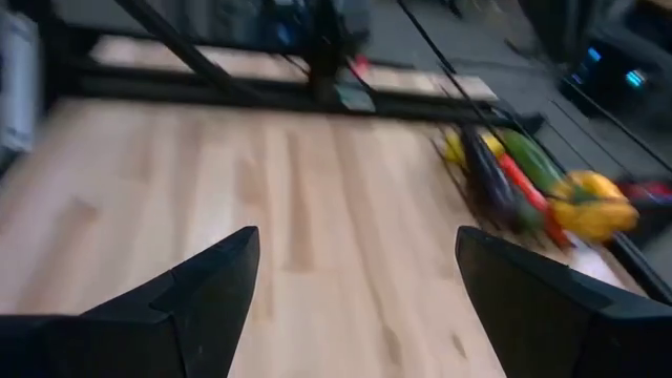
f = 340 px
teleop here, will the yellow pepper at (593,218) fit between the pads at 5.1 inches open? Yes
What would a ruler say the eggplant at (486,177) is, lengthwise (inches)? Roughly 6.3 inches
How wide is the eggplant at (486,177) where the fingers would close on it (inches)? Roughly 1.8 inches
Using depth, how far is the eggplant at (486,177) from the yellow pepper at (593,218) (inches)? Roughly 5.1 inches
